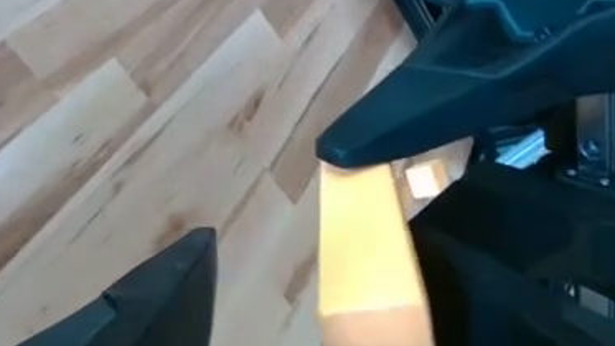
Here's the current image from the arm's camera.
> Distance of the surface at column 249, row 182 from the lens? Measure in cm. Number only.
39.6
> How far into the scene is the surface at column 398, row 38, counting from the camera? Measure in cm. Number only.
59.7
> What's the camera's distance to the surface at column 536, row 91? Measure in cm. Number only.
13.1
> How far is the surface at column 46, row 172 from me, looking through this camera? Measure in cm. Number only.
28.5
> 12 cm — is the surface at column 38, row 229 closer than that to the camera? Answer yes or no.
no
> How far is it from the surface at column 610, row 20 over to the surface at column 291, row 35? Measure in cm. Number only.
35.3
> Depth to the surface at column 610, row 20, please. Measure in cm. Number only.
12.9
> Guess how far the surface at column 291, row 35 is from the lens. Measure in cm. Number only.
46.1
